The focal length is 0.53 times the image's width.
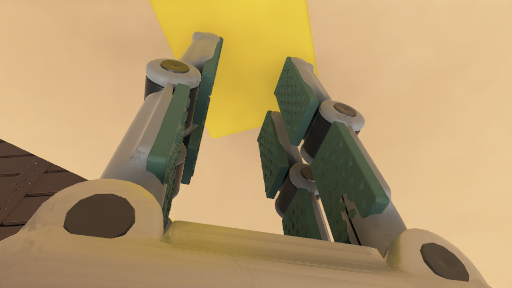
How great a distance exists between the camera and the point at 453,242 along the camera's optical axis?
12.27 inches

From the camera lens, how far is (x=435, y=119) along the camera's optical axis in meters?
0.214

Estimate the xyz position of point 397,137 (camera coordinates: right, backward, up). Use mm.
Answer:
(113, -222, 5)

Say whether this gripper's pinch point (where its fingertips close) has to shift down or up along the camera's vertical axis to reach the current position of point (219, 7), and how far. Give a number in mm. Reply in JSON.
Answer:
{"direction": "up", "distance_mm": 64}

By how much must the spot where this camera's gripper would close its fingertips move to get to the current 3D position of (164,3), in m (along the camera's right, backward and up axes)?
(-0.046, -0.030, 0.065)

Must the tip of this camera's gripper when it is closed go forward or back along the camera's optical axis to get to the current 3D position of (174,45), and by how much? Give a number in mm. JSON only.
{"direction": "forward", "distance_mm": 44}

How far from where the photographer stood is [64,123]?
20.1cm

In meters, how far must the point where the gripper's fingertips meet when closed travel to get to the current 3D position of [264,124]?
0.023

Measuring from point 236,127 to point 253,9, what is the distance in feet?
0.269

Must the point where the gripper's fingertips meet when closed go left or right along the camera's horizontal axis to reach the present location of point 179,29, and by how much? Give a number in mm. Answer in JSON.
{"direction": "left", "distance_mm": 40}

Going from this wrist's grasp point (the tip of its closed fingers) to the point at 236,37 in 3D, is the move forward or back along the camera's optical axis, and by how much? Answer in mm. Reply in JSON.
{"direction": "forward", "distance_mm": 43}

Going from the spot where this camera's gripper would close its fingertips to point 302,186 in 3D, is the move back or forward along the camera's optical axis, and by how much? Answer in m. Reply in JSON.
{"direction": "back", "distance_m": 0.023}

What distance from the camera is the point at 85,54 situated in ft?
0.569

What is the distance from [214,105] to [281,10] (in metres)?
0.076

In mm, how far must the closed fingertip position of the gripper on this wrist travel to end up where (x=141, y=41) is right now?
90

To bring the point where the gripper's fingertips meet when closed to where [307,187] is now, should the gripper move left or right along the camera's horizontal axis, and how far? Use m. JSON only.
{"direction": "right", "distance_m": 0.025}

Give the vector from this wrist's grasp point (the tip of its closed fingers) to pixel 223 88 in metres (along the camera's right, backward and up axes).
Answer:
(-0.016, -0.062, 0.023)

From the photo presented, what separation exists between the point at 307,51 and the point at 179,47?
81 millimetres

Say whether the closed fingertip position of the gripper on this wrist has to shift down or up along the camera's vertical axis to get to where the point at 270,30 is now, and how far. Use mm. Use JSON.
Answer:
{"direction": "up", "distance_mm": 54}

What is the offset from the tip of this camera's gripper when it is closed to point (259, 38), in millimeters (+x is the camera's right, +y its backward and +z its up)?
(8, -44, 50)
